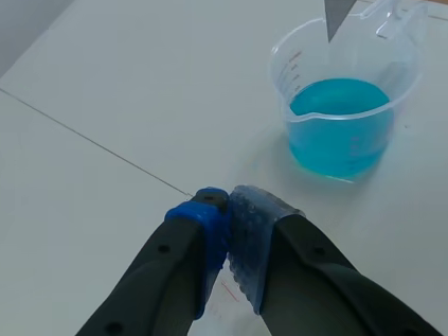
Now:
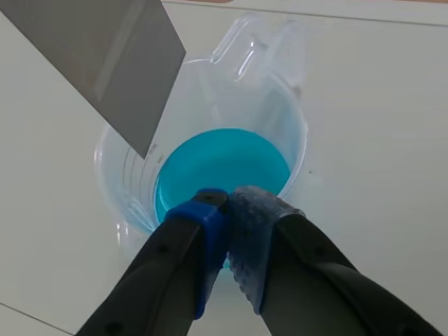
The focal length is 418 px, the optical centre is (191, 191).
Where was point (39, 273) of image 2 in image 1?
[178, 159]
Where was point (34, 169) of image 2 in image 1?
[187, 88]
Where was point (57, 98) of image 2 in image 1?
[214, 43]
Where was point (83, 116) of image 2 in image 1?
[232, 59]
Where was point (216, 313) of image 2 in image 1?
[312, 207]
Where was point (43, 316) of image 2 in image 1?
[177, 187]
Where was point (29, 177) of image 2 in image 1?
[181, 93]
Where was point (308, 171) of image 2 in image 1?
[406, 125]
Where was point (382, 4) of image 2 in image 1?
out of view
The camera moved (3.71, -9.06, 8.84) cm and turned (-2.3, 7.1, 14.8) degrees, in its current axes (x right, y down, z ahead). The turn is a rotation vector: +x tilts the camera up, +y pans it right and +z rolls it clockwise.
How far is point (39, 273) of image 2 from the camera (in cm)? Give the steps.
In image 1: (178, 159)
Lens distortion: small
With the camera's turn undone = (178, 159) rotated by (2.3, -7.1, -14.8) degrees = (116, 153)
Disparity in y = 153 - 273 = -120 px
Pixels from centre = 153 - 191 = -38 px
Depth = (focal length * move down - pixels from centre * move ahead) / disparity = (418 * (-9.06) - (-38) * 8.84) / (-120) = (-3787.08 - (-335.92)) / (-120) = -3451.16 / (-120) = 28.8 cm
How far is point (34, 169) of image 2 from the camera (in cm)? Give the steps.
In image 1: (187, 88)
Lens distortion: small
With the camera's turn undone = (187, 88) rotated by (2.3, -7.1, -14.8) degrees = (106, 80)
Disparity in y = 80 - 169 = -89 px
Pixels from centre = 80 - 191 = -111 px
Depth = (focal length * move down - pixels from centre * move ahead) / disparity = (418 * (-9.06) - (-111) * 8.84) / (-89) = (-3787.08 - (-981.24)) / (-89) = -2805.84 / (-89) = 31.5 cm
